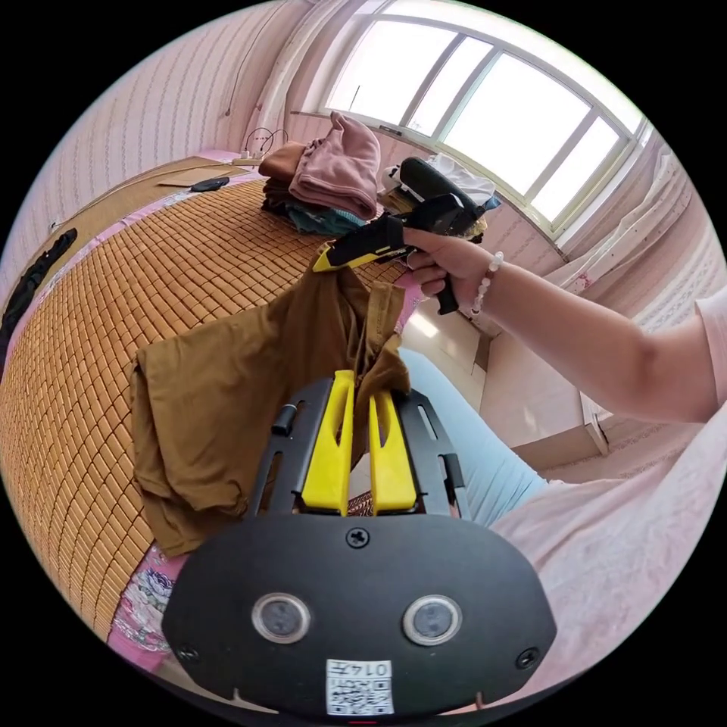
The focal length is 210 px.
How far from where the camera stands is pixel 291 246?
0.518 m

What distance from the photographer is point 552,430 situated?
2.253ft

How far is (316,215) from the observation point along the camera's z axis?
0.563 meters

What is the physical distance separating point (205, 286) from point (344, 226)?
456mm

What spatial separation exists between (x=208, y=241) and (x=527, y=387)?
152.9cm

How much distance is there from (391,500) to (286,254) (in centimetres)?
60.4

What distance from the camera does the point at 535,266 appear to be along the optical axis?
112.4 centimetres

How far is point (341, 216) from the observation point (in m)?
0.565

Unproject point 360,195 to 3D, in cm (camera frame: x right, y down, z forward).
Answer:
(-1.7, -48.1, 47.1)

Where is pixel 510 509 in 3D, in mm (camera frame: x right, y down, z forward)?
(202, 195, 221)

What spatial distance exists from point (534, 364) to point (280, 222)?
143.7 cm

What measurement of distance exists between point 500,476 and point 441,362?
1168mm

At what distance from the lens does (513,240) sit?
108.3cm

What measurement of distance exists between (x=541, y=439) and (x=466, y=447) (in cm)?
77.2

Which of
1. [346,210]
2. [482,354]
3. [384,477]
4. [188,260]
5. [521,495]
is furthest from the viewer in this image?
[482,354]

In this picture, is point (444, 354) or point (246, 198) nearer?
point (246, 198)

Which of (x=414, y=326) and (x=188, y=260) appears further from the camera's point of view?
(x=414, y=326)

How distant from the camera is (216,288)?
14.81 inches

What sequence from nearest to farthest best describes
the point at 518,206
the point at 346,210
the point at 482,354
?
1. the point at 346,210
2. the point at 518,206
3. the point at 482,354

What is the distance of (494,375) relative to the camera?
135.5 centimetres

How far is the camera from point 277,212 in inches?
22.57

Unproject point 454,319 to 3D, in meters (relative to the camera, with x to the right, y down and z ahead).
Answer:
(0.736, -0.421, 1.659)

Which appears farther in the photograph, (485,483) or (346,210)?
(346,210)
